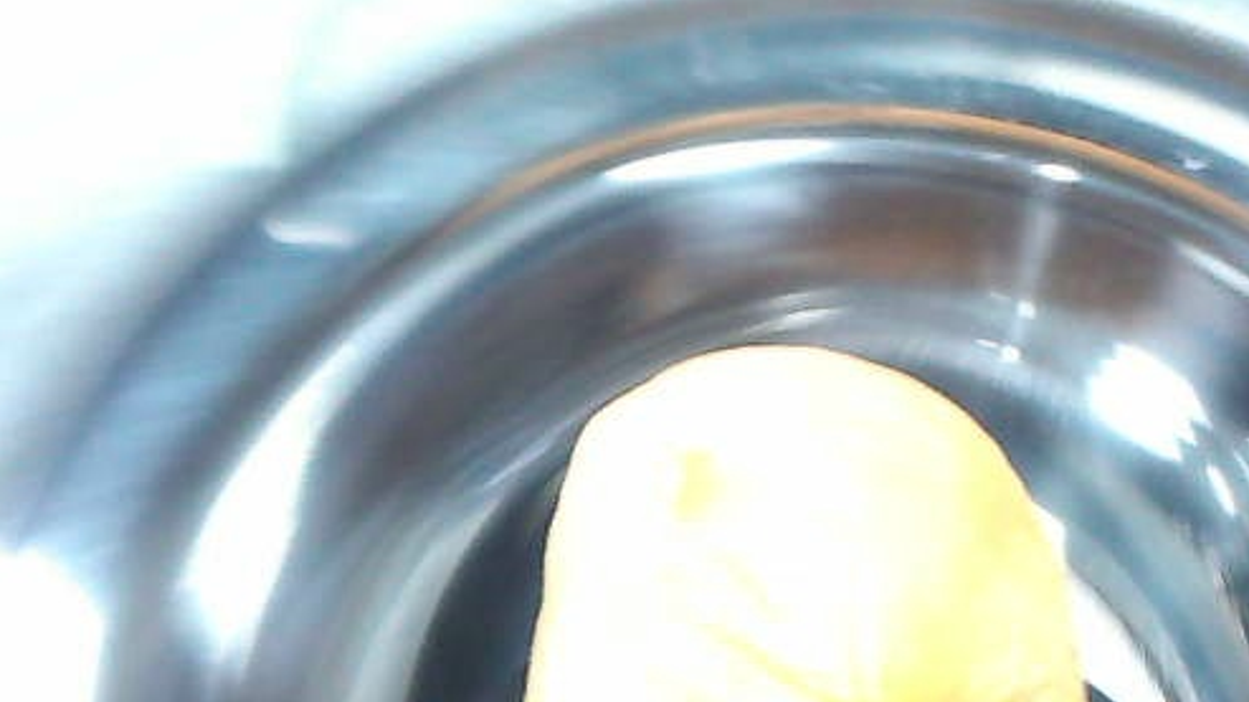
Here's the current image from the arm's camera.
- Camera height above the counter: 27.2 cm.
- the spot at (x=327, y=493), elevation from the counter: 10.7 cm.
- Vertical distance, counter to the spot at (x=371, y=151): 13.0 cm.
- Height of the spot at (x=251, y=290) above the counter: 12.7 cm.
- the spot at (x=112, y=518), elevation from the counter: 12.6 cm.
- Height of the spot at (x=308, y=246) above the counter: 12.6 cm.
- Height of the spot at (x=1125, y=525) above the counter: 6.2 cm.
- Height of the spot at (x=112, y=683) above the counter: 12.2 cm.
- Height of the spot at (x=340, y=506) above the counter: 10.4 cm.
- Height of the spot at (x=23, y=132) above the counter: 0.0 cm.
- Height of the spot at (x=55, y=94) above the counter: 0.0 cm.
